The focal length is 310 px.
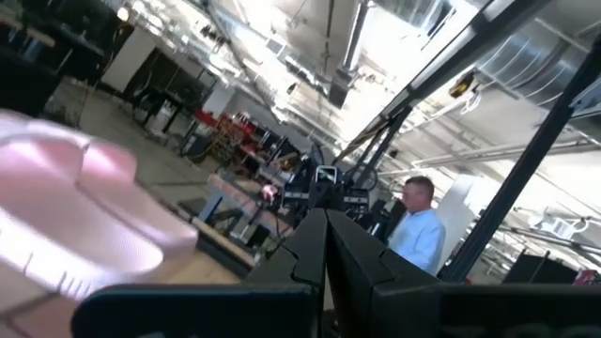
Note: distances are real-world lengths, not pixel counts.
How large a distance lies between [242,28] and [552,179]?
5.246m

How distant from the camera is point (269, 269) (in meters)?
0.063

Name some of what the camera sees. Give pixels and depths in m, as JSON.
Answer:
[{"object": "blurred pink slide", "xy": [75, 225], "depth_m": 0.236}]

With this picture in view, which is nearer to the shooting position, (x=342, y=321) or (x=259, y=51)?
(x=342, y=321)

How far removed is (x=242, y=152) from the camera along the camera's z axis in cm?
532.3

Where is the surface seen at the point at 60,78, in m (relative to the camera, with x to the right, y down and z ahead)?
(-2.537, -0.980, 3.155)

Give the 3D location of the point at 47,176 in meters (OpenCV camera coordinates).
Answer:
(-0.222, 0.004, 0.262)

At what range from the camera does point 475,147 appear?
15.916 ft

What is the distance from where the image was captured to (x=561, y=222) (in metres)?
4.351

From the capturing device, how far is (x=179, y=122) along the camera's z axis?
520.5 centimetres

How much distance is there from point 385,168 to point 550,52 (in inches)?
140.22

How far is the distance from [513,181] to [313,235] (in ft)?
2.740

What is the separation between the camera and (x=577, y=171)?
11.359ft

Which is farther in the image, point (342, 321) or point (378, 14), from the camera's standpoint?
point (378, 14)

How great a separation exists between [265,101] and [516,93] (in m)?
3.802

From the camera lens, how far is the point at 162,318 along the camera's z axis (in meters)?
0.035

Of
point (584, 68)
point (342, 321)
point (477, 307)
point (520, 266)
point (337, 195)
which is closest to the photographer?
point (477, 307)

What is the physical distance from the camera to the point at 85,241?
8.95 inches
